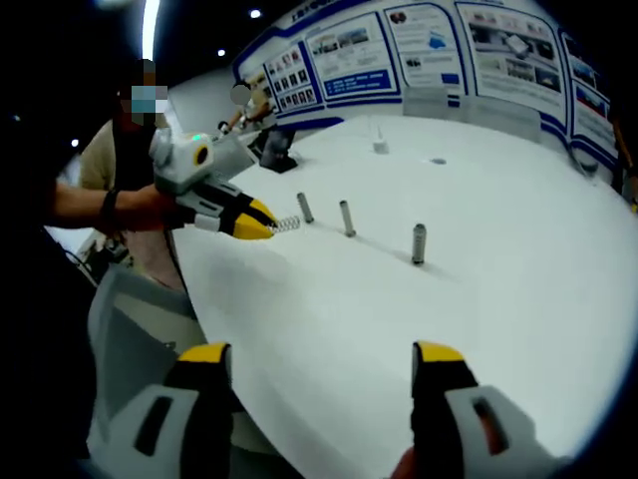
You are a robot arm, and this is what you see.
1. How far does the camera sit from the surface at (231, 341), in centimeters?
23
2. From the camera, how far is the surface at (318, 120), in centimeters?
279
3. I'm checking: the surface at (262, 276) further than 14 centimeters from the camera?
Yes.
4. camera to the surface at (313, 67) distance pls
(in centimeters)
207
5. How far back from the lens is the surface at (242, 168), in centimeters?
137
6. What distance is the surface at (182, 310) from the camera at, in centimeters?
30
